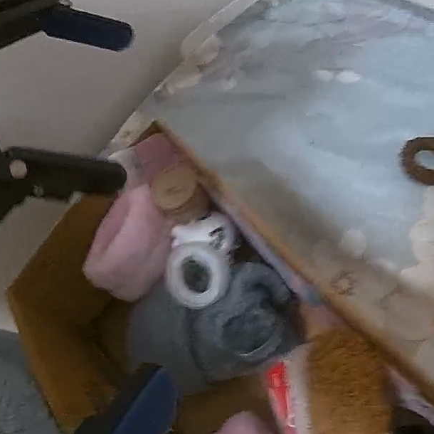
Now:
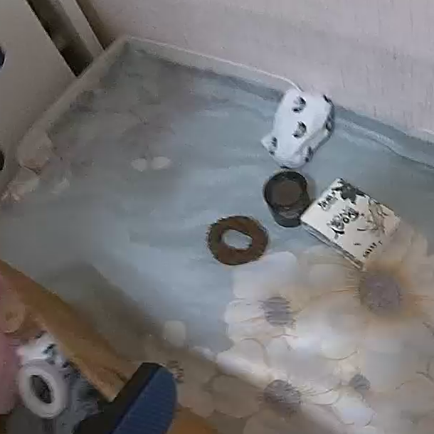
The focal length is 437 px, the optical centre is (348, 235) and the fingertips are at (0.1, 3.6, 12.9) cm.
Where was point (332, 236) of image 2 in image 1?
out of view
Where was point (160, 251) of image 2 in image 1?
[344, 160]
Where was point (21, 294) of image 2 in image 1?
[197, 168]
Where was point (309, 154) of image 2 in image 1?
out of view
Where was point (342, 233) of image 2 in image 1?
out of view
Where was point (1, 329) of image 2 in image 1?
[158, 205]
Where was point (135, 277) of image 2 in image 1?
[313, 181]
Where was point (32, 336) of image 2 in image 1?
[195, 216]
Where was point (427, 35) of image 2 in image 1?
out of view
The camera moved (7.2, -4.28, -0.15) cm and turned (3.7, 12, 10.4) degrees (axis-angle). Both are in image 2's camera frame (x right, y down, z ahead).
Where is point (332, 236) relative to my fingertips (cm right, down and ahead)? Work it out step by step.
Match in image 1: out of view, so can't triangulate
Depth ≈ 31.0 cm
Right of the camera = (x - centre x) * depth / focal length = (332 - 348) * 31.0 / 437 = -1.1 cm
Down from the camera = (y - centre y) * depth / focal length = (236 - 235) * 31.0 / 437 = 0.1 cm
Offset = (right, down, depth) - fingertips = (-1.1, 0.1, 31.0) - (0.1, 3.6, 12.9) = (-1.2, -3.5, 18.1) cm
Between the fingers? no
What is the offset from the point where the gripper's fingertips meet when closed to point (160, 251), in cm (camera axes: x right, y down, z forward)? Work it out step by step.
Match in image 1: (344, 160)
Lens distortion: too large to triangulate
Depth ≈ 33.4 cm
Right of the camera ≈ -15.4 cm
Down from the camera ≈ 1.3 cm
Offset = (right, down, depth) - fingertips = (-15.4, 1.3, 33.4) - (0.1, 3.6, 12.9) = (-15.5, -2.3, 20.5) cm
Between the fingers? no
